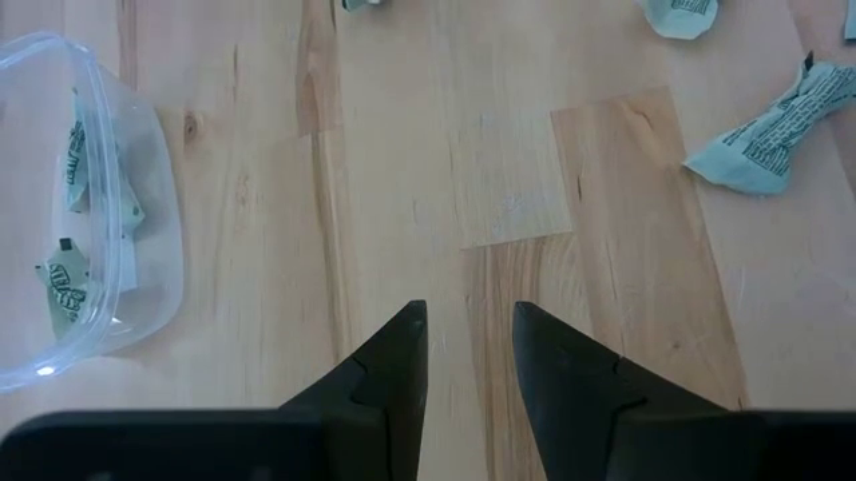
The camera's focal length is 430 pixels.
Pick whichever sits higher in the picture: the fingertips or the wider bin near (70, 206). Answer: the wider bin near (70, 206)
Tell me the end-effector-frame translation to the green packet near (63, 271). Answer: left by 18.5 cm, then down by 2.6 cm, then forward by 8.9 cm
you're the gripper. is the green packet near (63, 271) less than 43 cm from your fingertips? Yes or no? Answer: yes
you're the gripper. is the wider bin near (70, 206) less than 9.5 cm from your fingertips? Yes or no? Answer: no
